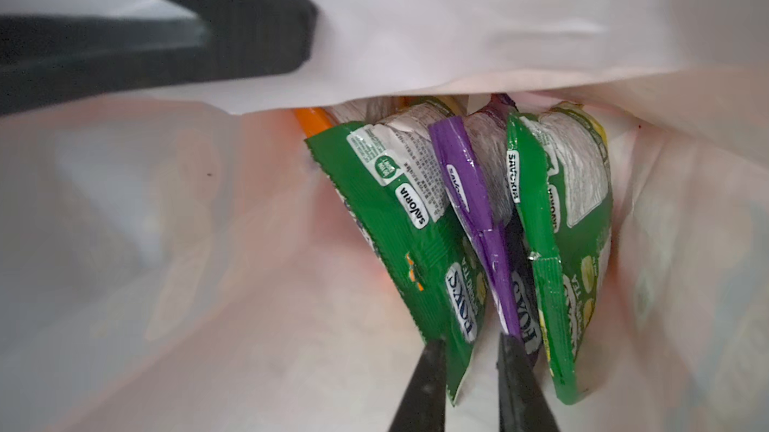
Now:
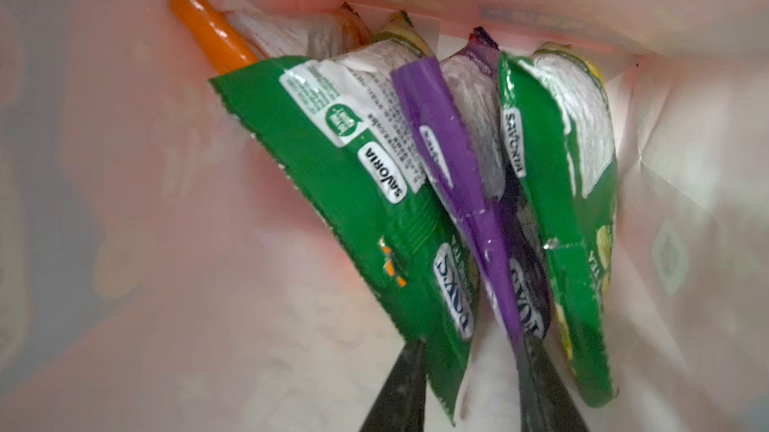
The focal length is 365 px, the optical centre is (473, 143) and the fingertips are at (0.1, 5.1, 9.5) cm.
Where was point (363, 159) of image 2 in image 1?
[398, 195]
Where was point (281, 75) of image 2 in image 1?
[347, 135]
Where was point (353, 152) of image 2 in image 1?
[392, 190]
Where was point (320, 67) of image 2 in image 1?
[373, 129]
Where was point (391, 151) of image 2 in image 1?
[418, 190]
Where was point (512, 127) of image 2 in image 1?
[512, 164]
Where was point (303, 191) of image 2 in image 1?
[357, 216]
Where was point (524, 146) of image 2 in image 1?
[519, 179]
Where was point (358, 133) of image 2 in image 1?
[396, 177]
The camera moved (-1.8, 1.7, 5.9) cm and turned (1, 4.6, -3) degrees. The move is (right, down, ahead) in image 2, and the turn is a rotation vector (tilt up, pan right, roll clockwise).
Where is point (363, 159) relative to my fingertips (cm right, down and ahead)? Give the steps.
Same point in image 1: (398, 195)
Lens distortion: small, but non-square pixels can throw off triangulation
Depth by eye ≈ 10.8 cm
Right of the camera = (x - centre x) * depth / focal length = (363 - 473) * 10.8 / 365 = -3.3 cm
Down from the camera = (y - centre y) * depth / focal length = (159 - 143) * 10.8 / 365 = 0.5 cm
From the fingertips = (right, down, depth) - fingertips = (-3.3, 0.5, 10.8) - (0.1, 5.1, 9.5) = (-3.4, -4.6, 1.3) cm
Between the fingers? no
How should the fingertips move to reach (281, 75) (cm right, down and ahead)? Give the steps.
Same point in image 1: (347, 135)
Lens distortion: small
With the camera's turn undone = (347, 135) rotated by (-1, -4.6, 3) degrees = (314, 134)
Shift in y = 134 - 75 = 59 px
Pixels from centre = 134 - 143 = -9 px
Depth = (focal length * move down - pixels from centre * move ahead) / shift = (365 * 1.7 - (-9) * 5.9) / 59 = (620.5 - (-53.1)) / 59 = 673.6 / 59 = 11.4 cm
Right of the camera = (x - centre x) * depth / focal length = (281 - 473) * 11.4 / 365 = -6.0 cm
Down from the camera = (y - centre y) * depth / focal length = (75 - 143) * 11.4 / 365 = -2.1 cm
From the fingertips = (right, down, depth) - fingertips = (-6.0, -2.1, 11.4) - (0.1, 5.1, 9.5) = (-6.1, -7.2, 1.9) cm
Between the fingers? no
